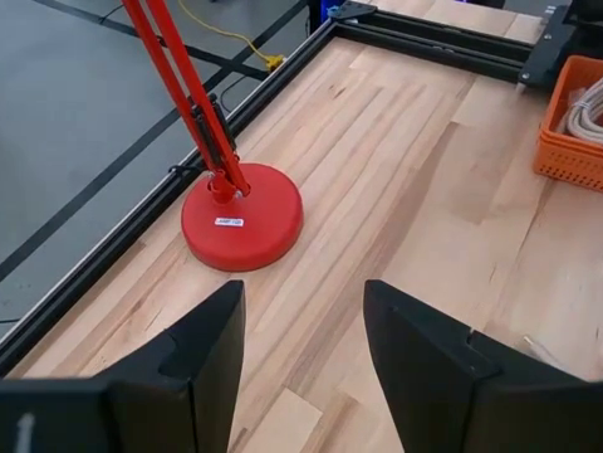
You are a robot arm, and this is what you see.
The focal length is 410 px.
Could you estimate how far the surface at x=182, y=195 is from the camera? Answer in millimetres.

The camera is 527 mm from the surface at x=182, y=195.

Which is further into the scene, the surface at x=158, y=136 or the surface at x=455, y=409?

The surface at x=158, y=136 is the more distant one.

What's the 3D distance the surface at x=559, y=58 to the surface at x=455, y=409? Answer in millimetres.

It comes to 664 mm.

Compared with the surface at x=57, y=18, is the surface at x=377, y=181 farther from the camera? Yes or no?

No

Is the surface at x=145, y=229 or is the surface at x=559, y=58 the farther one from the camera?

The surface at x=559, y=58 is more distant.

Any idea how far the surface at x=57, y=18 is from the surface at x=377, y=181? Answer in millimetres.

Around 3051 mm, point to point.

